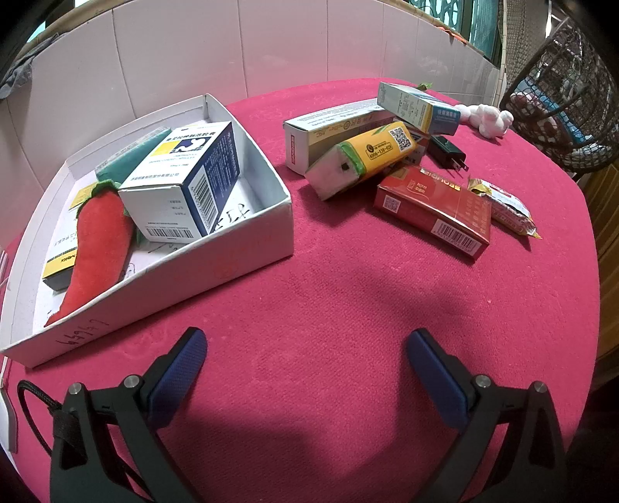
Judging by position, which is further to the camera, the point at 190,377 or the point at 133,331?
the point at 133,331

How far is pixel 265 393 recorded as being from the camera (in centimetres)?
9.7

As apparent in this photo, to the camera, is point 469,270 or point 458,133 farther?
point 458,133

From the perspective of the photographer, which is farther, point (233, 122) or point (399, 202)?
point (233, 122)

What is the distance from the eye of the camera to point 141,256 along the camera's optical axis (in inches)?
5.40

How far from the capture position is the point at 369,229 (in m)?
0.154

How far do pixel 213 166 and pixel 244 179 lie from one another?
4.9 cm

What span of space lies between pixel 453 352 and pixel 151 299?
0.533 feet

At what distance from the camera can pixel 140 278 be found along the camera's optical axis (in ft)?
0.282

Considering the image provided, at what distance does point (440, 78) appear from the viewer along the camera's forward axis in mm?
646

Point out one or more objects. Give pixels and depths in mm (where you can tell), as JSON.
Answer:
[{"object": "yellow box", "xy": [371, 151], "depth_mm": 128}, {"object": "matt white cardboard tray", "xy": [232, 255], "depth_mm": 112}, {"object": "plush felt chili", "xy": [100, 240]}, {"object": "glossy red carton", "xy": [433, 209], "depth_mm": 135}, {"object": "rough-napped crimson cloth", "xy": [328, 294], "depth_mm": 127}]

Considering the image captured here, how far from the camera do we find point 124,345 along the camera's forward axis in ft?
0.344

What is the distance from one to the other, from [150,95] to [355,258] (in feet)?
1.235

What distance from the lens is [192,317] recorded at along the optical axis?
0.119 metres

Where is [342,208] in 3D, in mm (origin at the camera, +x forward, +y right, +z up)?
(166, 25, 37)

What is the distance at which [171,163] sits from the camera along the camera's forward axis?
113mm

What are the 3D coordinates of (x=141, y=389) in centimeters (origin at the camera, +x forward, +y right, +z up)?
(5.9, -5.8, -4.5)
